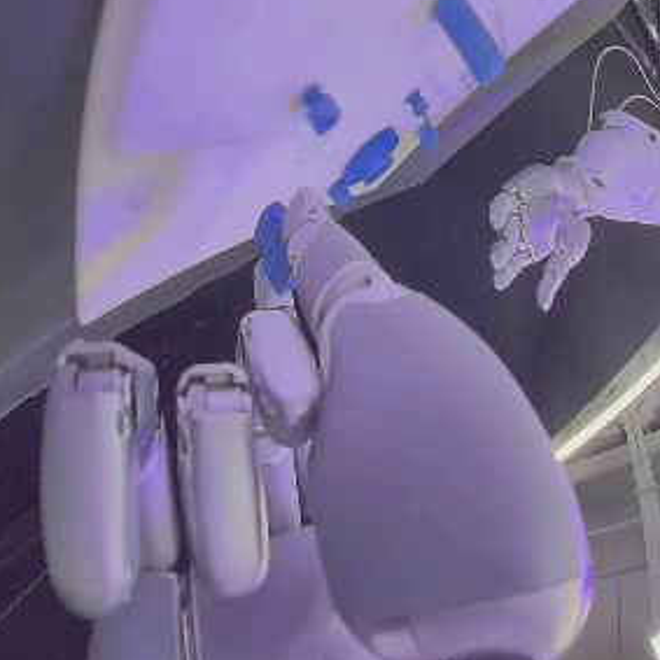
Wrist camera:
Which lies at a shorter distance from the camera: pixel column 362, row 110 or pixel column 169, row 136? Reply in plain English.
Pixel column 169, row 136.
Does pixel column 162, row 176 lie beyond 90 mm of the camera? (Y/N)
Y
Does the camera see pixel column 586, row 320 from a shorter distance than pixel column 267, row 169? (Y/N)
N
